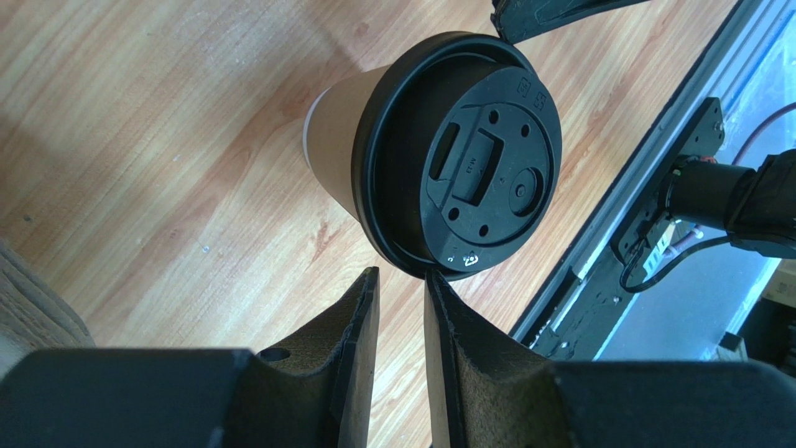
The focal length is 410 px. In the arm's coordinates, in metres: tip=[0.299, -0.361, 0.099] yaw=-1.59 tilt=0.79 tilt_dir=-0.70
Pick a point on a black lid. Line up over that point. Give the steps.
Black lid: pixel (457, 157)
Where the gripper would land: (315, 221)
Offset right in the picture: about 0.010 m
Offset up in the picture: about 0.046 m
Picture right, in the arm's axes = (cos(yaw), sin(yaw)) = (cos(-1.59), sin(-1.59)) = (-0.019, -1.000)
Picture up, in the arm's axes = (-sin(yaw), cos(yaw)) = (1.000, -0.019)
Move = offset right * picture right + offset up * picture up = 0.010 * (-0.019, -1.000) + 0.046 * (1.000, -0.019) = (0.046, -0.011) m
New position = tip + move = (0.299, -0.361) + (0.046, -0.011) = (0.345, -0.372) m
Length of the move = sqrt(0.046^2 + (-0.011)^2) = 0.047 m
Already lined up (within 0.02 m)? 0.047 >= 0.02, so no
